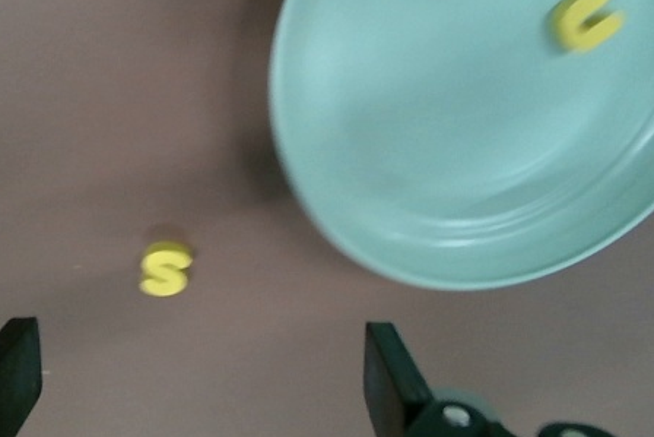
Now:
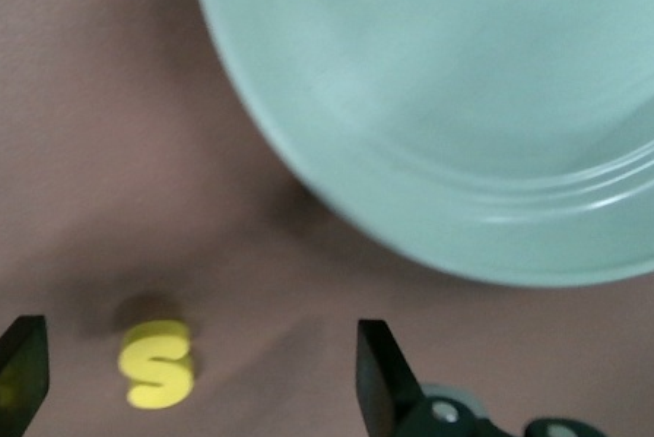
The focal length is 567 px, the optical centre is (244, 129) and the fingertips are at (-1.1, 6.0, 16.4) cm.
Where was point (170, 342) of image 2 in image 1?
[177, 257]
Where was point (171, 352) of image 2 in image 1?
[177, 263]
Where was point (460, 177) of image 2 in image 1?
[381, 205]
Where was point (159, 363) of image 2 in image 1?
[168, 268]
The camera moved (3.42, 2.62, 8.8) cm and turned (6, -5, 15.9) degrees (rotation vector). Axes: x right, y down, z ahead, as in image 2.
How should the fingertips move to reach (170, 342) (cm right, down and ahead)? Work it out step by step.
In image 1: (177, 257)
Lens distortion: small
With the camera's turn undone = (177, 257) rotated by (-6, 5, -15.9) degrees = (272, 327)
Shift in x = 272 − 170 = 102 px
Pixels from centre = 272 − 244 = 28 px
Depth = (focal length × move right − pixels from centre × move ahead) ÷ shift = (567 × 3.42 − 28 × 8.8) ÷ 102 = (1939.14 − 246.4) ÷ 102 = 1692.74 ÷ 102 = 16.6 cm
Right of the camera = (x − centre x) × depth ÷ focal length = (170 − 244) × 16.6 ÷ 567 = -2.2 cm
Down from the camera = (y − centre y) × depth ÷ focal length = (342 − 129) × 16.6 ÷ 567 = 6.2 cm
From the fingertips = (right, down, depth) − fingertips = (-2.2, 6.2, 16.6) − (-1.1, 6.0, 16.4) = (-1.1, 0.2, 0.2) cm
Between the fingers? yes
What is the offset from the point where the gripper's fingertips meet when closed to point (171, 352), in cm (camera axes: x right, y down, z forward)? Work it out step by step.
In image 1: (177, 263)
Lens distortion: small
With the camera's turn undone = (177, 263) rotated by (-6, 5, -15.9) degrees = (273, 333)
Shift in x = 273 − 171 = 102 px
Pixels from centre = 273 − 244 = 29 px
Depth = (focal length × move right − pixels from centre × move ahead) ÷ shift = (567 × 3.42 − 29 × 8.8) ÷ 102 = (1939.14 − 255.2) ÷ 102 = 1683.94 ÷ 102 = 16.5 cm
Right of the camera = (x − centre x) × depth ÷ focal length = (171 − 244) × 16.5 ÷ 567 = -2.1 cm
Down from the camera = (y − centre y) × depth ÷ focal length = (352 − 129) × 16.5 ÷ 567 = 6.5 cm
From the fingertips = (right, down, depth) − fingertips = (-2.1, 6.5, 16.5) − (-1.1, 6.0, 16.4) = (-1.0, 0.5, 0.1) cm
Between the fingers? yes
